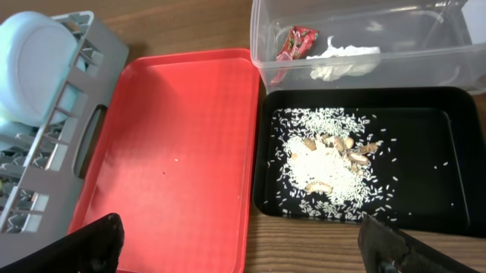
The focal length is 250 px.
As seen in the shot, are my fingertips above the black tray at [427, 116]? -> No.
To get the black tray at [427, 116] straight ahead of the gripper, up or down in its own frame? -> Down.
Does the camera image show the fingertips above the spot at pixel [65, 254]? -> Yes.
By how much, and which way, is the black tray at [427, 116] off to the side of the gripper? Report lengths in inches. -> Right 10.4 inches.
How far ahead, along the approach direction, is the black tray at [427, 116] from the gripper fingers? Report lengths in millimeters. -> 258 millimeters.
